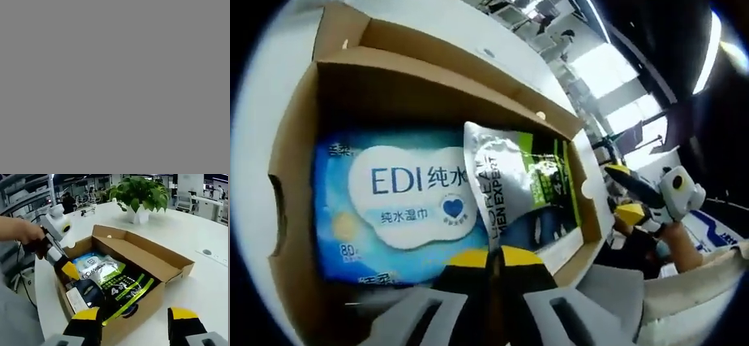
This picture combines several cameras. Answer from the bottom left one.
[INFO] the wipes at 87,261 depth estimate: 36.4 centimetres
[INFO] the white label at 77,299 camera range: 21.4 centimetres
[INFO] farther object (the potted green plant at 139,196 | the pouch at 123,285): the potted green plant
[INFO] the surface at 193,237 depth from viewpoint: 46.9 centimetres
[INFO] farther target (the surface at 201,201, the surface at 171,179): the surface at 171,179
[INFO] lens-to-surface at 98,198 distance: 516.6 centimetres
[INFO] the potted green plant at 139,196 / the surface at 134,207 distance: 8.7 centimetres
